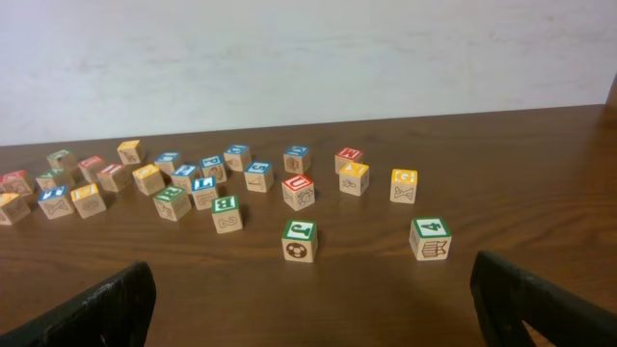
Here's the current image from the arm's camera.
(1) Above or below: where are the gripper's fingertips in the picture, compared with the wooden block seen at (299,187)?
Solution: The gripper's fingertips appear below the wooden block seen at (299,187) in the picture.
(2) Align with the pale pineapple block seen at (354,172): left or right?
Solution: Right, as far as I can tell.
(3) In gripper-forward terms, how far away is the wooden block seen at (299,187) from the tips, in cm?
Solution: Approx. 27.0 cm.
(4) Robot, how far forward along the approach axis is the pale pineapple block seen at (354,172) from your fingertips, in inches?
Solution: 11.6 in in the pointing direction.
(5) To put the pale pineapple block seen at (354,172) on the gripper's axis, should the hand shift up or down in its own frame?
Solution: The gripper should go down.
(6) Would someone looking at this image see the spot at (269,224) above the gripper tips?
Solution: Yes.
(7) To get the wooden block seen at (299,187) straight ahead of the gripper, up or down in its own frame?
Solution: You'd move down.
